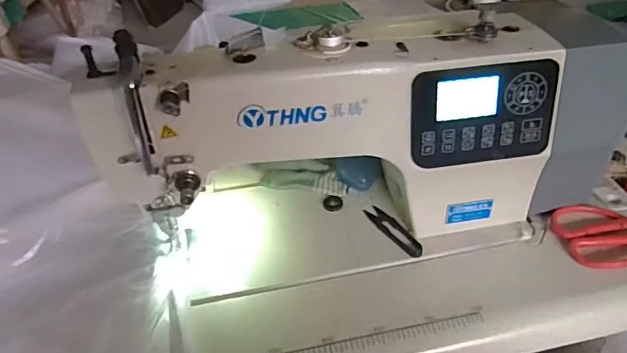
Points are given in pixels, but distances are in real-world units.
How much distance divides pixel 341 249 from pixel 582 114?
0.318 metres

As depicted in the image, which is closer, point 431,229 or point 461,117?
point 461,117

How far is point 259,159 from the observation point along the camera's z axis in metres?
0.517

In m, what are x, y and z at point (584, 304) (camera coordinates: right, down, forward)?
(0.283, 0.134, 0.530)

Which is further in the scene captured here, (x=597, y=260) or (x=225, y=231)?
(x=225, y=231)

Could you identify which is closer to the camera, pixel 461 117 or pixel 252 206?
pixel 461 117

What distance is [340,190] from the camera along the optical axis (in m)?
0.663

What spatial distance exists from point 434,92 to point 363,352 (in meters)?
0.255

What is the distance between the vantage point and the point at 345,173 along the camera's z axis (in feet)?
2.228

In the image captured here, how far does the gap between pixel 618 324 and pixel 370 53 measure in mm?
376

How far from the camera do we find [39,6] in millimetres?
2517

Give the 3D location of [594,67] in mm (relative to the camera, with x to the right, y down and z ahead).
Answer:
(316, -123, 557)

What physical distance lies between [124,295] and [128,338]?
0.051 m

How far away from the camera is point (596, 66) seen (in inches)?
21.87

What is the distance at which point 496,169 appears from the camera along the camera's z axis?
61.5 centimetres

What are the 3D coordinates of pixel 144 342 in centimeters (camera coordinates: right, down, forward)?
(-15.6, 15.3, 49.9)

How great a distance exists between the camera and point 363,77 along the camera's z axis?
469mm

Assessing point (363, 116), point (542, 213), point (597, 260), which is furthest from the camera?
point (542, 213)

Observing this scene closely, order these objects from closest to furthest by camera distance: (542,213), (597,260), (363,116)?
(363,116), (597,260), (542,213)

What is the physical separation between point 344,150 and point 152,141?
0.179 m

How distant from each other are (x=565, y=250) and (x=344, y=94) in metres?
0.311

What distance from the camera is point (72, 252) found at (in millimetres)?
562

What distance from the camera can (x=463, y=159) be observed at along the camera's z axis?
1.701 ft
